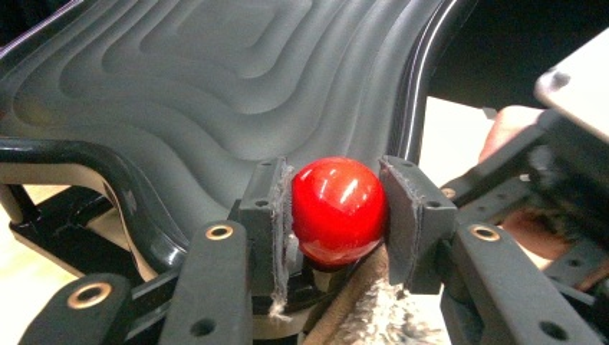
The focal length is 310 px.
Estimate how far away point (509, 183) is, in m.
0.142
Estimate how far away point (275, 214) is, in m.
0.076
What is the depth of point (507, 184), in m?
0.142
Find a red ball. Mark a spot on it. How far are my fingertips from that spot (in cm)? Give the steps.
Where the fingertips would meet: at (332, 178), depth ≈ 11.2 cm
Red ball: at (338, 212), depth ≈ 9.2 cm
Forward = object depth - fingertip depth = 9.2 - 11.2 = -2.0 cm
Right of the fingertips ≈ 0.0 cm
Down from the fingertips ≈ 1.0 cm
Total distance = √(forward² + right² + down²) = √((-2.0)² + 0.0² + 1.0²) = 2.2 cm
